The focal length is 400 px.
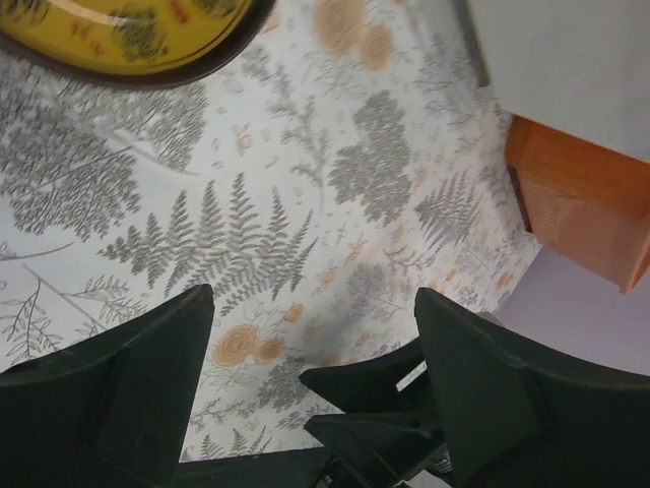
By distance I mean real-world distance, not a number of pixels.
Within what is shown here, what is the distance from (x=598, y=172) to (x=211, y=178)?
1.245ft

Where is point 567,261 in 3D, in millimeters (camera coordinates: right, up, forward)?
(516, -29, 814)

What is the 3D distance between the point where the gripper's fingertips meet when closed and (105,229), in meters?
0.121

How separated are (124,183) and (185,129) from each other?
0.041 meters

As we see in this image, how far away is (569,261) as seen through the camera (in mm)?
812

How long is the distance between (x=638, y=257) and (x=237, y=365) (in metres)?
0.447

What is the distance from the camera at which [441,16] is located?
0.297 m

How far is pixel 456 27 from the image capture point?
0.315 metres

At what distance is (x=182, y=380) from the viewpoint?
12.0 centimetres

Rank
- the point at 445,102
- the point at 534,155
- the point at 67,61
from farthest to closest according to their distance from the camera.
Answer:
the point at 534,155
the point at 445,102
the point at 67,61

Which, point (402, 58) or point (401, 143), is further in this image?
point (401, 143)

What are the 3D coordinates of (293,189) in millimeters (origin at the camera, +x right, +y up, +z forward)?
(-17, 40, 276)

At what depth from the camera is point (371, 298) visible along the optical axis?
1.374 feet

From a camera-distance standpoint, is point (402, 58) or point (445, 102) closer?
point (402, 58)

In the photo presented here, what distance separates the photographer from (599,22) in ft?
0.711

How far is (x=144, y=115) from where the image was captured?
0.621 feet

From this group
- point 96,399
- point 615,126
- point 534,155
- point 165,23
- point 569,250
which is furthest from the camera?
point 569,250

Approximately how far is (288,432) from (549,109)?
40.0cm

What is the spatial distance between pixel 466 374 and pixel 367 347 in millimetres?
376

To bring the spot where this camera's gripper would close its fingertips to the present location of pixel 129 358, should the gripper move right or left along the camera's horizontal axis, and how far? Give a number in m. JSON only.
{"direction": "left", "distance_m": 0.040}

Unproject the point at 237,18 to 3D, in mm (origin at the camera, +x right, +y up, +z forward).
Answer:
(-37, 107, 185)

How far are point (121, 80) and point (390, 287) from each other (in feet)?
1.104

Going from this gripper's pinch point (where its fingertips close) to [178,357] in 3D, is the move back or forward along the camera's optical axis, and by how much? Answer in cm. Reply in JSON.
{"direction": "back", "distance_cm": 3.3}

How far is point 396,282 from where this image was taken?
0.443 m

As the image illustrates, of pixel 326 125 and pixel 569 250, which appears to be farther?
pixel 569 250

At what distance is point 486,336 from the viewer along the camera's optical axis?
96 millimetres

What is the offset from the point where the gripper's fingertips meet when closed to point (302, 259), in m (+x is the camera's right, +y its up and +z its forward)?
(-0.010, 0.009, 0.166)
